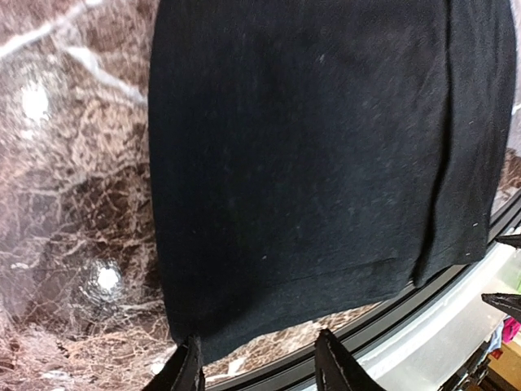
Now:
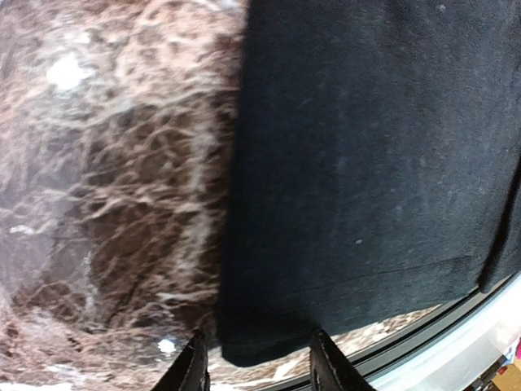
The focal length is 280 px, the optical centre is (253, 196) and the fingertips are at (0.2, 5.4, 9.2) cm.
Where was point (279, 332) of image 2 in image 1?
[216, 334]
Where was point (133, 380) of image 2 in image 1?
[112, 380]
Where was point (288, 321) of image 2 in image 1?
[223, 322]
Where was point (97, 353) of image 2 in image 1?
[81, 357]
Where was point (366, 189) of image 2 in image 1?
[261, 217]
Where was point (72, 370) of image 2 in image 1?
[63, 375]
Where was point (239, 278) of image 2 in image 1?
[175, 291]
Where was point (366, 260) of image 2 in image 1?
[276, 271]
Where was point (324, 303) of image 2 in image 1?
[247, 308]
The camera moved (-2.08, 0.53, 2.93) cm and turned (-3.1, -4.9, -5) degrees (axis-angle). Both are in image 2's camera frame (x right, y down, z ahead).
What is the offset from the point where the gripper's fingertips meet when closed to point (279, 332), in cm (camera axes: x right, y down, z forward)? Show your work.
In image 1: (216, 334)
Lens distortion: too large to triangulate
Depth ≈ 9.4 cm
Right of the camera ≈ 0.9 cm
Down from the camera ≈ 5.0 cm
From the fingertips = (right, down, depth) − fingertips = (0.9, 5.0, 9.4) − (0.2, 5.4, 9.2) = (0.7, -0.4, 0.2) cm
Between the fingers? yes
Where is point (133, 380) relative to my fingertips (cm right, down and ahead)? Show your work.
In image 1: (112, 380)
Lens distortion: too large to triangulate
Depth ≈ 9.4 cm
Right of the camera ≈ -5.1 cm
Down from the camera ≈ 7.9 cm
From the fingertips = (right, down, depth) − fingertips = (-5.1, 7.9, 9.4) − (0.2, 5.4, 9.2) = (-5.3, 2.5, 0.2) cm
Between the fingers? no
